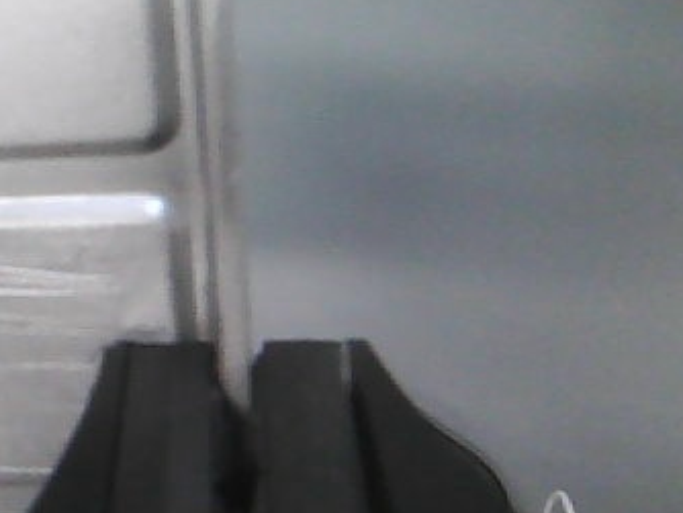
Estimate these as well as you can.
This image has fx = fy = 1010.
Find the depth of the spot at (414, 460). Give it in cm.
9.0cm
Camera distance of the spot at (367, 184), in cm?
105.1cm
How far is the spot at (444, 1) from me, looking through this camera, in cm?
105.2cm
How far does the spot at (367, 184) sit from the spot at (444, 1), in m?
0.209m
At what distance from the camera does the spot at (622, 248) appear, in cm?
106.1cm
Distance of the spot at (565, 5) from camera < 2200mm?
yes
